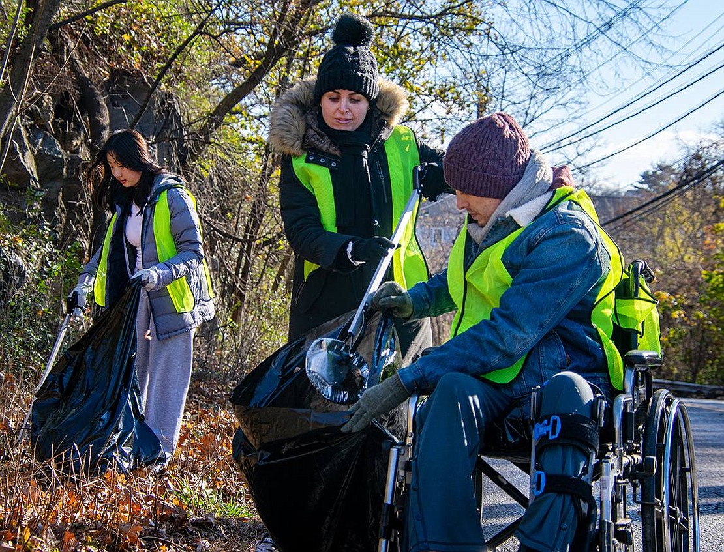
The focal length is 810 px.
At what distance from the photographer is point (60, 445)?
398 cm

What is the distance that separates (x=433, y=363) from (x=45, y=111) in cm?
738

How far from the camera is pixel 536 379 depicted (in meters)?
2.53

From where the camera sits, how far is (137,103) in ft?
30.1

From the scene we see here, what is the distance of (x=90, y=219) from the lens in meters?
8.46

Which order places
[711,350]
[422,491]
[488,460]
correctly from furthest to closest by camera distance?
[711,350] → [488,460] → [422,491]

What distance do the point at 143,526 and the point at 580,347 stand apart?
1821 mm

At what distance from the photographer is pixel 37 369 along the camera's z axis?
6.68 meters

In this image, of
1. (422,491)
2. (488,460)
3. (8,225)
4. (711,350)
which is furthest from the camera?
(711,350)

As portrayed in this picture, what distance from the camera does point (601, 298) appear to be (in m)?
2.60

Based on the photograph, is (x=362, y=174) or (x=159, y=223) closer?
(x=362, y=174)

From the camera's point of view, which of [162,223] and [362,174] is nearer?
[362,174]

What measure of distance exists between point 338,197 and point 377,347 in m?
0.98

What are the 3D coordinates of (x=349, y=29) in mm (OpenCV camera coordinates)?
(-59, -1215, 3996)

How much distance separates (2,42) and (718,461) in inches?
276

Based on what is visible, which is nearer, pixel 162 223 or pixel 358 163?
pixel 358 163

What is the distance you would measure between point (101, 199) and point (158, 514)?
2265 mm

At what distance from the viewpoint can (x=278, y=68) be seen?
8711 millimetres

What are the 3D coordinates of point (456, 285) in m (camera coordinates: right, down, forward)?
(0.33, 0.03, 2.86)

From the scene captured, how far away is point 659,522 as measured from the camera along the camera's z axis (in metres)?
2.58

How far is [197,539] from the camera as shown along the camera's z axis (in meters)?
3.25

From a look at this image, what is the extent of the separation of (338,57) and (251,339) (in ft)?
17.1

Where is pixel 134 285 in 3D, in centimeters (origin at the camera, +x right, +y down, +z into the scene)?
(-120, 5, 427)
